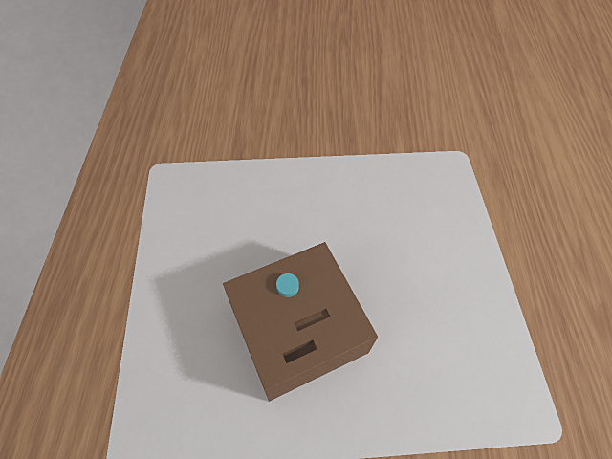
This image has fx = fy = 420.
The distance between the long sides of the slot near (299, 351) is 0.8 centimetres.
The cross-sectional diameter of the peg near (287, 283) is 1.9 centimetres.
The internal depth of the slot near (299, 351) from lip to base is 1.0 centimetres.
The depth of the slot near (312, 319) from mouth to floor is 0.4 centimetres.
